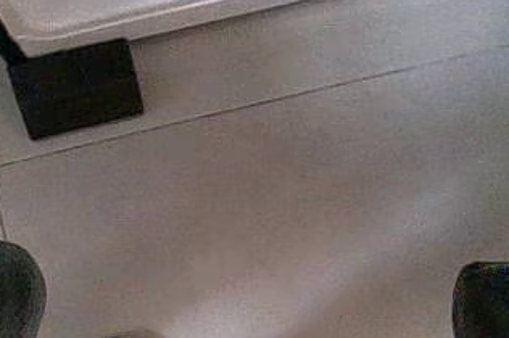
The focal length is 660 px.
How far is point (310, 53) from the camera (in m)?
0.657
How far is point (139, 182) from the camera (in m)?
0.642
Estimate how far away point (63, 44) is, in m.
0.596
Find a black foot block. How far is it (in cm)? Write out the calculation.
Pixel: (78, 89)
Edges: (19, 102), (136, 74)
Span in the image = √((136 - 19)² + (102 - 74)²) = 120 px
Real span ≈ 11.4 cm
Distance = focal length · real span / span in the image = 660 · 11.4 / 120 = 62.7 cm
